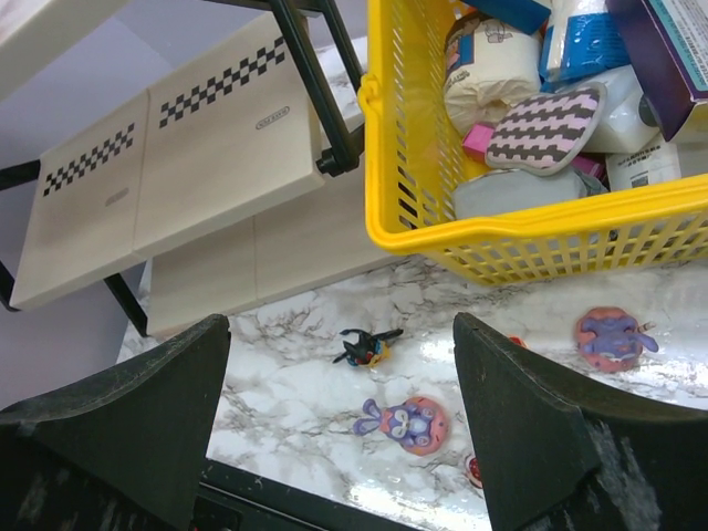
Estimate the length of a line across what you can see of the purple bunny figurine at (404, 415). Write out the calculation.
True size ≈ 5.0 cm
Endpoints: (396, 442), (411, 398)
Apparent size = √((411 - 396)² + (442 - 398)²) = 46 px
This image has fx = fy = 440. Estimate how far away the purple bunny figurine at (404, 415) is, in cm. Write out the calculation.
Distance from the camera = focal length · true size / apparent size = 440 · 5.0 / 46 = 47.8 cm
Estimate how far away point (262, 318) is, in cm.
65.3
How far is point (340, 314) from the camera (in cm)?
59.3
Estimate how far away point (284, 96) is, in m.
0.431
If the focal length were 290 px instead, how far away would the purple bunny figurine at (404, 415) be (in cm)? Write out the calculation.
Distance from the camera = focal length · true size / apparent size = 290 · 5.0 / 46 = 31.5 cm
